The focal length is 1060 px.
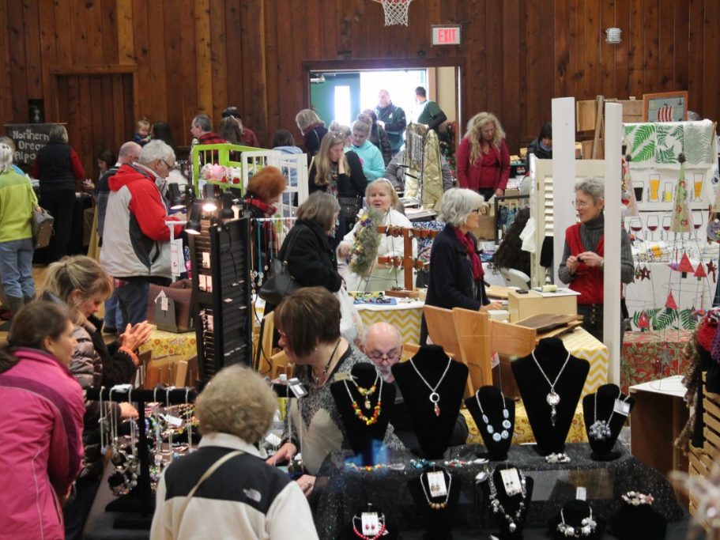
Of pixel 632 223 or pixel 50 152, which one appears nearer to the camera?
pixel 632 223

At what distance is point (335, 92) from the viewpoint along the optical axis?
13.4m

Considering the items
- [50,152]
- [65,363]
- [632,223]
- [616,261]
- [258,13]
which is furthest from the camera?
[258,13]

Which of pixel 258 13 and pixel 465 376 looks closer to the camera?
pixel 465 376

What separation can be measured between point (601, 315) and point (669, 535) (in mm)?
2175

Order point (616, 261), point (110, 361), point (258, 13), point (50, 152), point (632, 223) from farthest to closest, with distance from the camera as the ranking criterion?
point (258, 13) → point (50, 152) → point (632, 223) → point (616, 261) → point (110, 361)

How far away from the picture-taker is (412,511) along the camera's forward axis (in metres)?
3.37

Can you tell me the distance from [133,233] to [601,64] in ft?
27.1

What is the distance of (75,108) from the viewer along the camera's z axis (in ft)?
40.9

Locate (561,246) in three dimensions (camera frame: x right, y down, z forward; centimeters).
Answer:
(114, -13, 597)

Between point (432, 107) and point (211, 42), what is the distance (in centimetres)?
284

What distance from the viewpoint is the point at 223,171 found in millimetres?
7404

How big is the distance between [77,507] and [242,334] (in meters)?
0.79

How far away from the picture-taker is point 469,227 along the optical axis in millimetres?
5179

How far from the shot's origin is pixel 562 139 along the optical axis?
609cm

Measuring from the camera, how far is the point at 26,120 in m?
12.3

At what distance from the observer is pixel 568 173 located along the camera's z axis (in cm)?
608

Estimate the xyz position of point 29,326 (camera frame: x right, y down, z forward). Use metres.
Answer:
(-0.97, 0.17, 3.11)

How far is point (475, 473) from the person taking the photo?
3.37m

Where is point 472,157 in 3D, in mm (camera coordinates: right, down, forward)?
(958, -958, 9014)

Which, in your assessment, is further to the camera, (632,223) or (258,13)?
(258,13)

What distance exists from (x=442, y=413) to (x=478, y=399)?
0.13 meters

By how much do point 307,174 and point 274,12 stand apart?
5.63m
